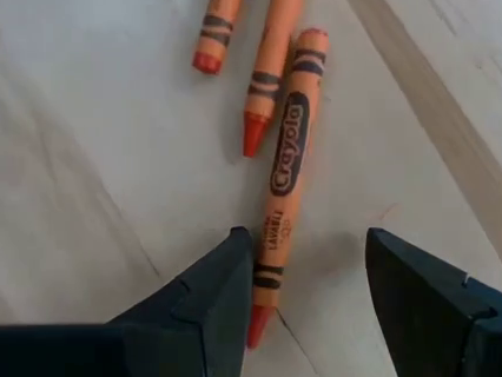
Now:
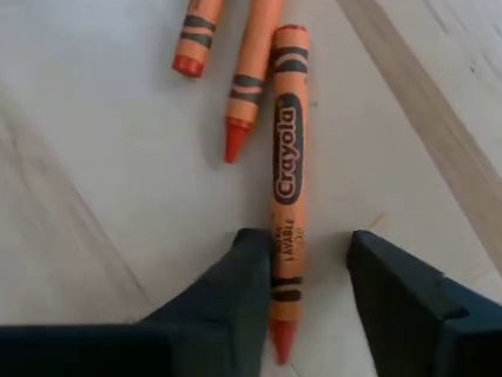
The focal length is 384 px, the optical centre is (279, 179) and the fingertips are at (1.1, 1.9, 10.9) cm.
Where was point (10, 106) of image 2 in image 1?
[37, 102]
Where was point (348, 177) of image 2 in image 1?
[355, 171]
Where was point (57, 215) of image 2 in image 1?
[81, 204]
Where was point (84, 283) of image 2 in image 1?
[104, 269]
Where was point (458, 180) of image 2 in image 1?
[463, 174]
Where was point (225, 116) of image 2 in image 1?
[244, 111]
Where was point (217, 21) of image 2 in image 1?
[234, 20]
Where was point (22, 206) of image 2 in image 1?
[48, 197]
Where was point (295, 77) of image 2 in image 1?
[307, 77]
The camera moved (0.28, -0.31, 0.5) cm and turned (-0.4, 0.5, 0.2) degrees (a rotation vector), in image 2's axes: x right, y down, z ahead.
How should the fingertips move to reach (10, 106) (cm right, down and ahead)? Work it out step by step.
In image 1: (37, 102)
Lens distortion: small
With the camera's turn undone = (37, 102) rotated by (0.4, -0.5, -0.2) degrees = (32, 100)
Parallax in x = 32 - 10 = 22 px
Pixels from centre = 32 - 279 = -247 px
Depth = (focal length * move right - pixels from centre * move ahead) / parallax = (384 * 0.28 - (-247) * 0.5) / 22 = (107.52 - (-123.5)) / 22 = 231.02 / 22 = 10.5 cm
Right of the camera = (x - centre x) * depth / focal length = (10 - 279) * 10.5 / 384 = -7.4 cm
Down from the camera = (y - centre y) * depth / focal length = (106 - 179) * 10.5 / 384 = -2.0 cm
Offset = (right, down, depth) - fingertips = (-7.4, -2.0, 10.5) - (1.1, 1.9, 10.9) = (-8.5, -3.9, -0.4) cm
If I closed now, would that point be between the fingertips? no
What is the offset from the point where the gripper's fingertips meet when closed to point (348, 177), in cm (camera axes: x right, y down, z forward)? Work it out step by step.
In image 1: (355, 171)
Lens distortion: small
With the camera's turn undone = (355, 171) rotated by (0.4, -0.5, -0.2) degrees = (352, 168)
Parallax in y = 168 - 177 = -9 px, too small to triangulate
Estimated depth: about 10.3 cm
Right of the camera = (x - centre x) * depth / focal length = (348 - 279) * 10.3 / 384 = 1.9 cm
Down from the camera = (y - centre y) * depth / focal length = (177 - 179) * 10.3 / 384 = -0.1 cm
Offset = (right, down, depth) - fingertips = (1.9, -0.1, 10.3) - (1.1, 1.9, 10.9) = (0.8, -2.0, -0.6) cm
If I closed now, would that point be between the fingertips? no
